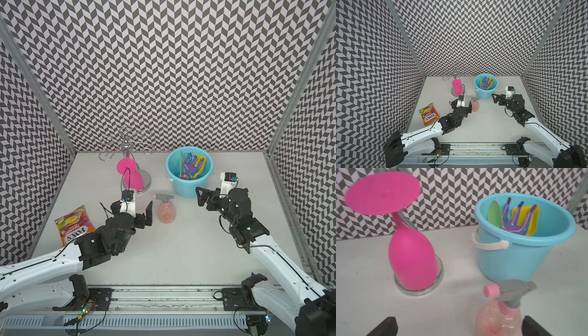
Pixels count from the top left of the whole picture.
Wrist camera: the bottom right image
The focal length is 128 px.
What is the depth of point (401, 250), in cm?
19.4
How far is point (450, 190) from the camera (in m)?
0.531
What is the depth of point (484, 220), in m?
0.274
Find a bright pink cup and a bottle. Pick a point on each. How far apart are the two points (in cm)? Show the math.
Bright pink cup: at (411, 258), depth: about 20.3 cm
Bottle: at (498, 324), depth: about 20.6 cm
Difference across the image: about 16.8 cm
Depth difference = 20.6 - 20.3 = 0.3 cm
Distance = sqrt(difference across the image^2 + depth difference^2) = sqrt(16.8^2 + 0.3^2) = 16.8 cm
